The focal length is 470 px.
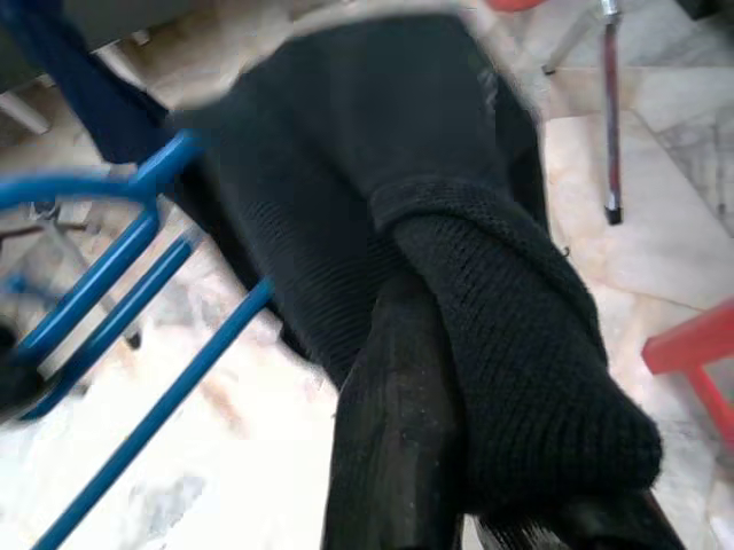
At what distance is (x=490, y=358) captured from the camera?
5.9cm

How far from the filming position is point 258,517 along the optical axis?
88.8 cm

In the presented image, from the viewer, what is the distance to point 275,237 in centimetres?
10.6

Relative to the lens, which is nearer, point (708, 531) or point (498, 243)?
point (498, 243)

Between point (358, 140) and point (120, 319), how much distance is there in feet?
0.358

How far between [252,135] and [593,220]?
927mm

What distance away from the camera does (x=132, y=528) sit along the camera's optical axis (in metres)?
0.951

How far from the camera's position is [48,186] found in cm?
11.2

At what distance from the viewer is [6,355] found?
13.1cm

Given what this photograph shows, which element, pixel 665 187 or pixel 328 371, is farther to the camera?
pixel 665 187

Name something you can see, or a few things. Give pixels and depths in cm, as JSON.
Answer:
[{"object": "knit cloth", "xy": [506, 332], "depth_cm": 6.1}]

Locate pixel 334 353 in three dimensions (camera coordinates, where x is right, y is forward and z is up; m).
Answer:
(-0.007, 0.094, -0.017)

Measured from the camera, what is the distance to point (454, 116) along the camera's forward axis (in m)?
0.109

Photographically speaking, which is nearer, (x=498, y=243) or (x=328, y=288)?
(x=498, y=243)

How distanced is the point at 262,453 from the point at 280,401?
0.105 metres

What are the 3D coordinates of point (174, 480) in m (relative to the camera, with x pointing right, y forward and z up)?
(-0.406, 0.964, -0.441)

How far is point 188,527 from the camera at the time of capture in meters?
0.920

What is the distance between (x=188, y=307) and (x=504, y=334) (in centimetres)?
114.7
